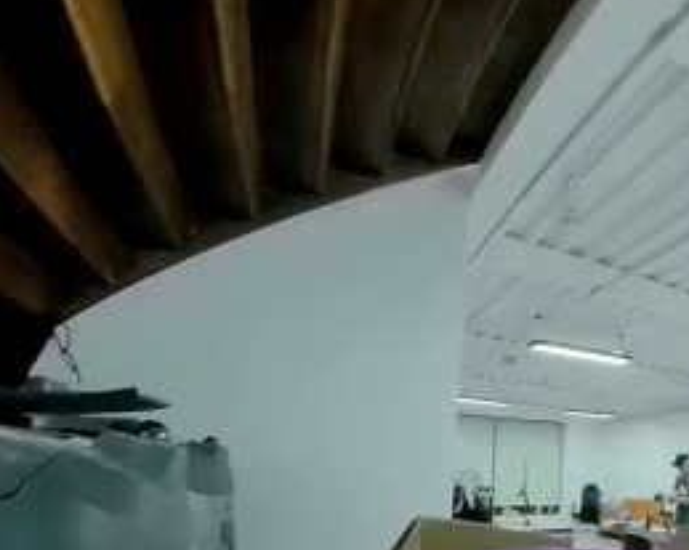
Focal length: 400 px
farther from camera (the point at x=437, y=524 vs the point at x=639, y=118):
point at x=639, y=118
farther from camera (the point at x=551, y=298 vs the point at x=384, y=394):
point at x=551, y=298
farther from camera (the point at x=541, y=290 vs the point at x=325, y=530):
point at x=541, y=290
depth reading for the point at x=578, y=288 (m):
2.7
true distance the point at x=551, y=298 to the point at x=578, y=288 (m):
0.3
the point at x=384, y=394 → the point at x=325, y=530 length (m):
0.6
